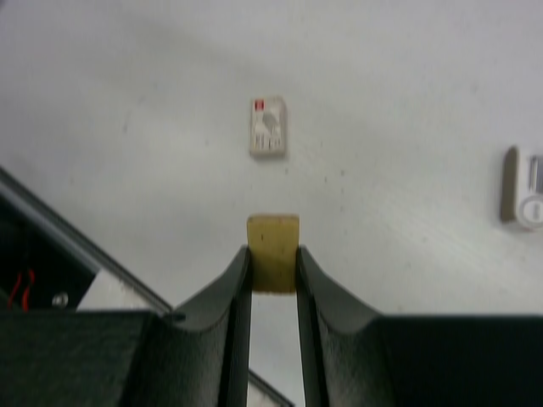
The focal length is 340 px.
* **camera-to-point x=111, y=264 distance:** 33 cm
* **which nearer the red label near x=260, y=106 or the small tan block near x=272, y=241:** the small tan block
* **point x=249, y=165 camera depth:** 32 cm
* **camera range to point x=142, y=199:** 33 cm
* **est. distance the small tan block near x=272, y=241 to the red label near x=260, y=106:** 20 cm
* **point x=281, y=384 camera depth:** 28 cm
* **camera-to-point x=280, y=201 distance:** 30 cm
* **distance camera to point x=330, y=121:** 31 cm
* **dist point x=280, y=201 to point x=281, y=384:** 16 cm
